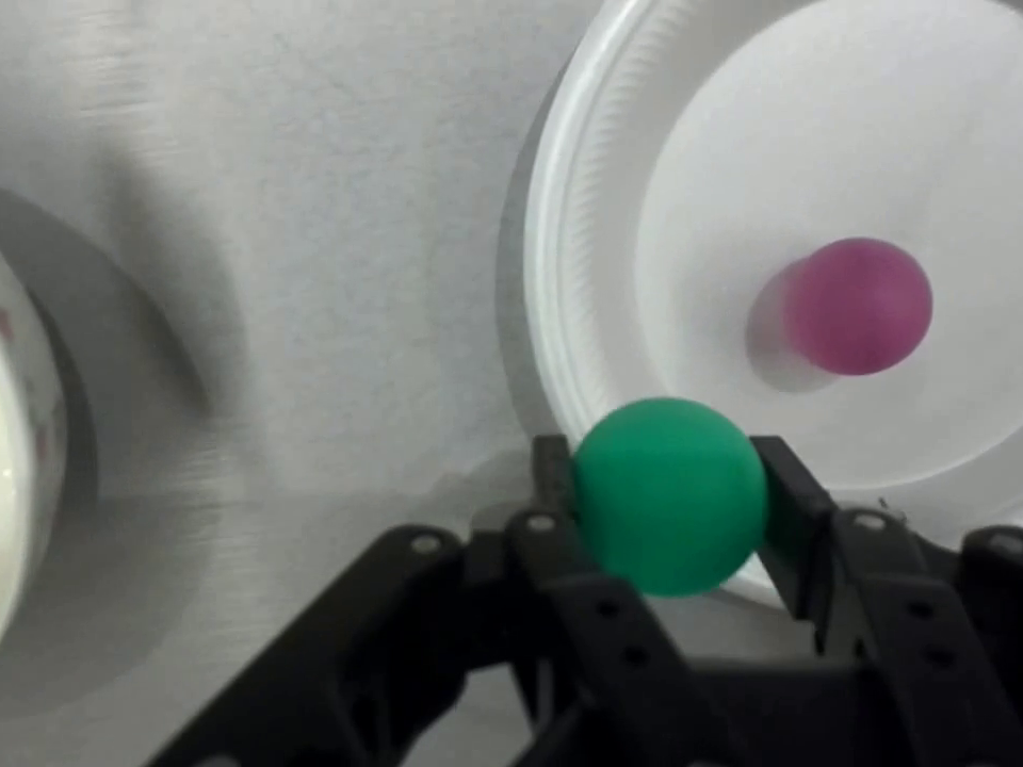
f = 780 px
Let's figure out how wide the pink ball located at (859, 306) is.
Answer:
About 42 millimetres, judging by the image.
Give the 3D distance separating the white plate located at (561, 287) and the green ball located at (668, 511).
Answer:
Around 91 millimetres.
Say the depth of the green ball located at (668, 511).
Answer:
Estimated at 143 millimetres.
